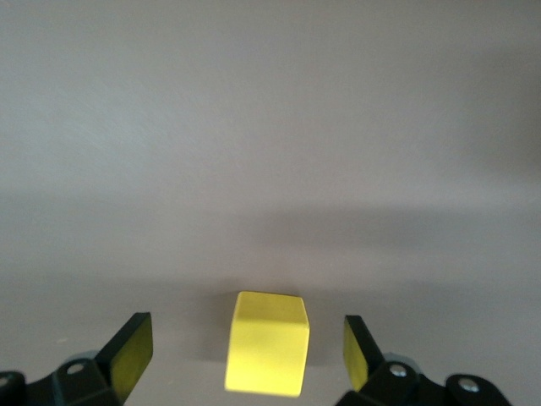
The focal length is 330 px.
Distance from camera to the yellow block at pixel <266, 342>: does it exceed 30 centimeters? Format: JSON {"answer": false}
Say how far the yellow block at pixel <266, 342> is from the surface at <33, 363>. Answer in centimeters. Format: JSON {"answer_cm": 19.3}
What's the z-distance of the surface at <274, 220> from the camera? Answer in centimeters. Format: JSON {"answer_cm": 24.7}
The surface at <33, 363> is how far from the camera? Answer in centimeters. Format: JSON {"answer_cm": 25.5}
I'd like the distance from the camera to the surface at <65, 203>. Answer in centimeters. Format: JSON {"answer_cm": 24.3}
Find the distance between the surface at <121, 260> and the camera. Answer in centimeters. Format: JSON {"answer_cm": 24.8}
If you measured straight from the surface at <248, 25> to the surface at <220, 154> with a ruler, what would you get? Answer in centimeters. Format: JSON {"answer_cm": 9.4}
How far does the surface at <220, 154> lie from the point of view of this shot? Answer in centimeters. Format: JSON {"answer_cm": 24.2}
